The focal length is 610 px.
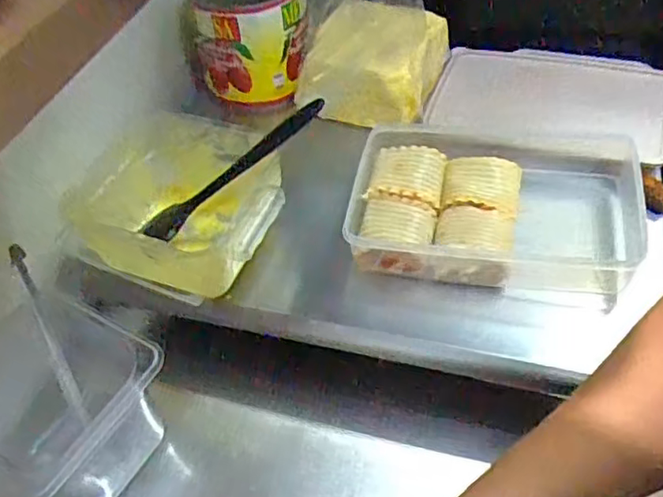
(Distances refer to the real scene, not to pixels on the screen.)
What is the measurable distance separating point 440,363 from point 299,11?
18.07 inches

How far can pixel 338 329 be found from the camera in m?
0.615

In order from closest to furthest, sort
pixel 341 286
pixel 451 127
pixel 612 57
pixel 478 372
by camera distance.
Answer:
pixel 478 372
pixel 341 286
pixel 451 127
pixel 612 57

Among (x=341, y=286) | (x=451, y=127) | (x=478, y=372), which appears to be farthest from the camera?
(x=451, y=127)

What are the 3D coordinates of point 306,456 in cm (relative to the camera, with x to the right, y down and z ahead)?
(-2.5, 21.2, 62.7)

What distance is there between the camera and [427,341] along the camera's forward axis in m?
0.595

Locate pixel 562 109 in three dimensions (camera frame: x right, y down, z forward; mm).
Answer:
(308, -186, 819)

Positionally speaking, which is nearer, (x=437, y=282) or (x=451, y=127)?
(x=437, y=282)

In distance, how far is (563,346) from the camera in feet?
1.939

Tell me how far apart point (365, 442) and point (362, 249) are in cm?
19.8

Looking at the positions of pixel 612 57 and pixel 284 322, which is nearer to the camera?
pixel 284 322

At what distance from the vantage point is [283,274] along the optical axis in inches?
26.17

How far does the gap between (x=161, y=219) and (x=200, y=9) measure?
27.3cm

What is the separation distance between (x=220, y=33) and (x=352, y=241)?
1.064 feet

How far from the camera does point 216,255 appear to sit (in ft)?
1.884

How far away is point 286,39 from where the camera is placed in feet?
2.497

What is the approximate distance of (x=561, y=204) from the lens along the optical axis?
2.241 feet

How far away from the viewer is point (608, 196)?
0.684 meters

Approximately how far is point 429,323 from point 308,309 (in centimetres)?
12.4

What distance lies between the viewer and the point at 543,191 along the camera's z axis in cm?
68.8

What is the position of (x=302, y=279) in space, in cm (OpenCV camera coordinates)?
(-3.1, 3.4, 66.3)

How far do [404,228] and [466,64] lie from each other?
0.295 meters
